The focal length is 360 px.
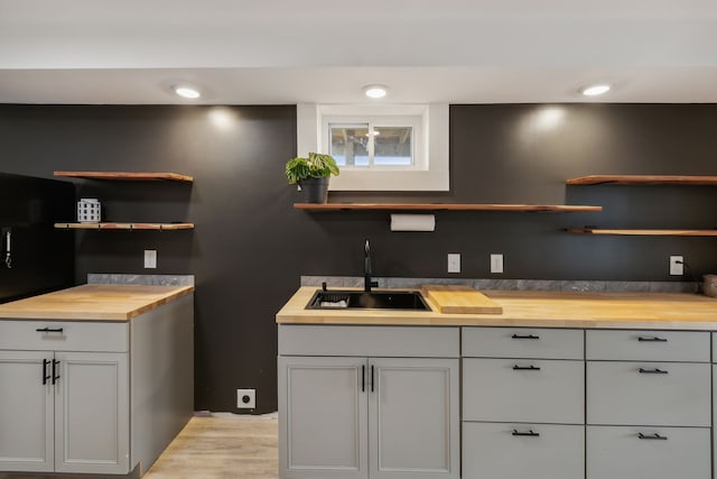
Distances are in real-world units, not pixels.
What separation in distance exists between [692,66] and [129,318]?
2934mm

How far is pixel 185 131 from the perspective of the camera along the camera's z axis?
2307mm

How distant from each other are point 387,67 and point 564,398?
68.6 inches

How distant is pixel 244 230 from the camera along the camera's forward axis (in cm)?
231

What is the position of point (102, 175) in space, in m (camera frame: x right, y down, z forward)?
(-1.48, -0.37, 2.07)

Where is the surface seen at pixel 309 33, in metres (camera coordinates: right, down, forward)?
(-0.24, -1.02, 1.78)

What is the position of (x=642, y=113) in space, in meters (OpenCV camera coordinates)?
(1.75, -0.77, 2.21)

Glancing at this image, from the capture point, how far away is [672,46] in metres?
1.73

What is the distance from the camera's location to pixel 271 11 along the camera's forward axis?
1.74 m

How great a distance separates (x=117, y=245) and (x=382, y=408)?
1953 millimetres

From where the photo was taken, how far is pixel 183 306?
219 centimetres

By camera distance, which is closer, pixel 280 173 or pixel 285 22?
pixel 285 22

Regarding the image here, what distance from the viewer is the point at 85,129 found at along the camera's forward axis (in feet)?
7.58

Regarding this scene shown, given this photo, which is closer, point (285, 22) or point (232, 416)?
point (285, 22)

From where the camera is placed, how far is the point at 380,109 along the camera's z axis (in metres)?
2.28

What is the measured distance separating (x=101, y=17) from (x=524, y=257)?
8.72 feet

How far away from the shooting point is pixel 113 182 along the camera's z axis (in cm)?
232

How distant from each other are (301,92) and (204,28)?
0.56 meters

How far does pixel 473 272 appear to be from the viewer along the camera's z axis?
2277mm

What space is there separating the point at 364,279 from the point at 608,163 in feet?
5.51

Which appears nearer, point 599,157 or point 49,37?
point 49,37
